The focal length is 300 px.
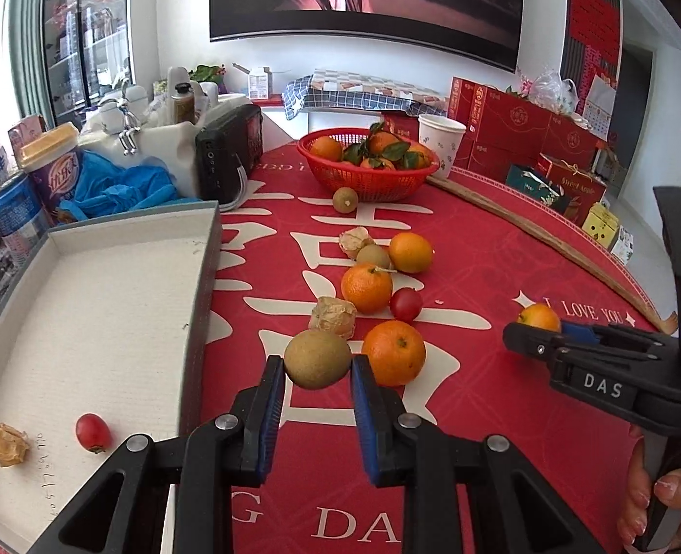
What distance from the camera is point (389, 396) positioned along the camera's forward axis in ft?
0.298

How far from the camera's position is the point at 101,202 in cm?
23.3

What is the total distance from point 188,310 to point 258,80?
1.686 metres

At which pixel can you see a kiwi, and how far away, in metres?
[317,359], 0.108 metres

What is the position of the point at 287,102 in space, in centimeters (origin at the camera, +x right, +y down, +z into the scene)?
(-26.0, -92.7, 137.3)

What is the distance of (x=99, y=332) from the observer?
165mm

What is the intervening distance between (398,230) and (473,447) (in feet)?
0.798

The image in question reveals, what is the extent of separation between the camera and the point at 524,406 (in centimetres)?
16.0

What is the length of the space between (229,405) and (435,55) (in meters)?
1.975

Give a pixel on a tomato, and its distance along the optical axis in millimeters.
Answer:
[91, 432], 101 millimeters

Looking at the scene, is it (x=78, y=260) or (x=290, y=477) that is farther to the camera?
(x=78, y=260)

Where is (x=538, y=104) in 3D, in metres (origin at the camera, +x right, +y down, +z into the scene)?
(1.049, -0.898, 1.112)

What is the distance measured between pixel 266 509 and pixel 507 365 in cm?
18.0

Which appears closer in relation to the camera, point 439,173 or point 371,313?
point 371,313

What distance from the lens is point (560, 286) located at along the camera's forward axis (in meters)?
0.257

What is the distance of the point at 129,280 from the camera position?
0.206 m

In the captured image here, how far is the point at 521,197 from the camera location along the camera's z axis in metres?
0.415

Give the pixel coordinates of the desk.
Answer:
(493, 248)

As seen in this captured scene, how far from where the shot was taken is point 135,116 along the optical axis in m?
0.222

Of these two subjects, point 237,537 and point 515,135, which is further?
point 515,135
